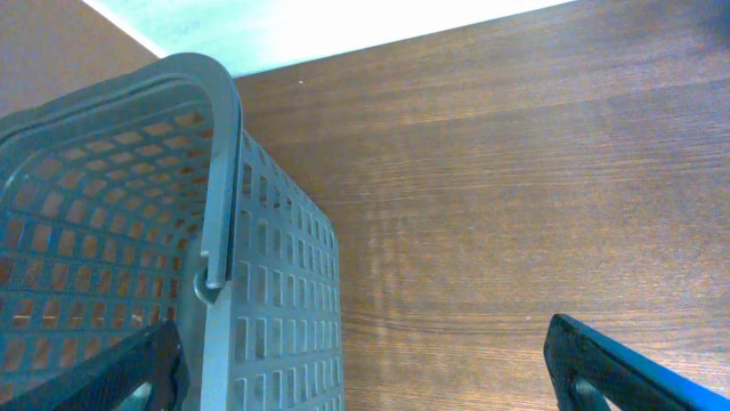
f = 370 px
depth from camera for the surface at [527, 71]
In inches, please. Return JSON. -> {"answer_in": 18.8}
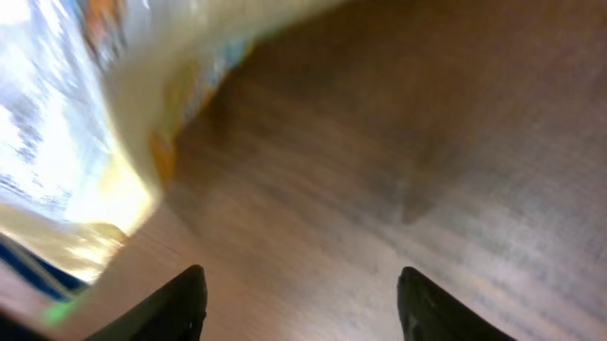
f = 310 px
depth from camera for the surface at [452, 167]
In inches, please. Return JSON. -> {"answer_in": 3.6}
